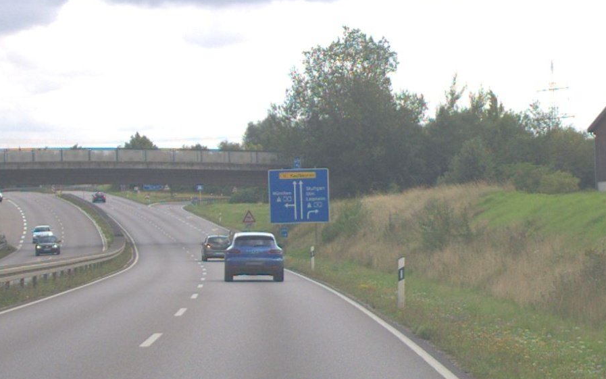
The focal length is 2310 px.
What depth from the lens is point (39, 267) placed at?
5742 cm

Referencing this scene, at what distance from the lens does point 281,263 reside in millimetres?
73633

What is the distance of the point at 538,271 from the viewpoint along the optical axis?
57.0 m

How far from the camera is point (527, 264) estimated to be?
200ft

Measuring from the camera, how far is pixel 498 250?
72.0 meters

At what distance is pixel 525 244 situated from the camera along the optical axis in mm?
64785

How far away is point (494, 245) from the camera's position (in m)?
73.0
